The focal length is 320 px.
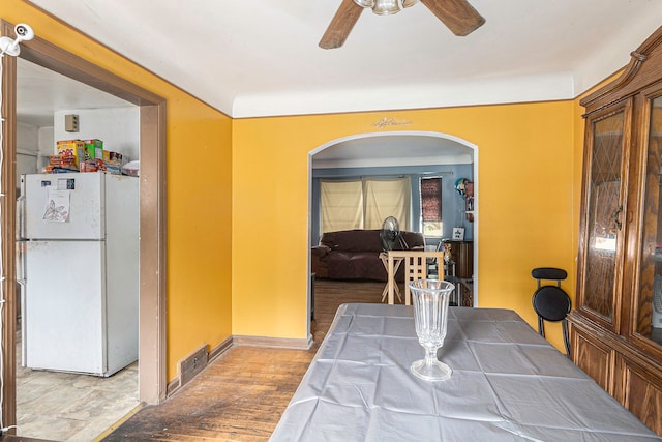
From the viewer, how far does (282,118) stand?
2965 mm

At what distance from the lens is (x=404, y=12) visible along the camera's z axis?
66.7 inches

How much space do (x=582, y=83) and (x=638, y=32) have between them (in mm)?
591

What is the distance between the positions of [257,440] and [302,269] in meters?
1.45

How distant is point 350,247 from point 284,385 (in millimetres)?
4539

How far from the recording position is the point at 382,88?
108 inches

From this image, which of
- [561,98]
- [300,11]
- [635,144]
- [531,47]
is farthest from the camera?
[561,98]

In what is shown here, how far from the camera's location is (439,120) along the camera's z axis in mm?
2721

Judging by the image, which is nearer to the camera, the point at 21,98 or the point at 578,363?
the point at 578,363

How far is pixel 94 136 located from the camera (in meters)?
3.02

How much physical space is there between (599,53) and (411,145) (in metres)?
3.19

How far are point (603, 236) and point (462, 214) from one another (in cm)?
472

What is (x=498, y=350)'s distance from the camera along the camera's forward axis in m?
1.18

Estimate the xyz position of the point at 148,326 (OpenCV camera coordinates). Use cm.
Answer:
(-118, 68, 208)

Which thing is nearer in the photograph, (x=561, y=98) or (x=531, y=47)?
(x=531, y=47)

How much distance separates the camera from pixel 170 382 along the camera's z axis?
219 centimetres

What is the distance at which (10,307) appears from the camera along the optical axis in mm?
1278

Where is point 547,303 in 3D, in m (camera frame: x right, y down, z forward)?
(1.48, 0.56, 2.19)

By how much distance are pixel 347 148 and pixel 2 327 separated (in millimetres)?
4779

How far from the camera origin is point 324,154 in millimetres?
6148

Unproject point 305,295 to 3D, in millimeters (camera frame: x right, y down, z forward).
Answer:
(-235, 691, 2980)

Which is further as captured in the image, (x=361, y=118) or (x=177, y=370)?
(x=361, y=118)

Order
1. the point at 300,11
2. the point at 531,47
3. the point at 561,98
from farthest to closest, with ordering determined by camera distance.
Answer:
the point at 561,98, the point at 531,47, the point at 300,11
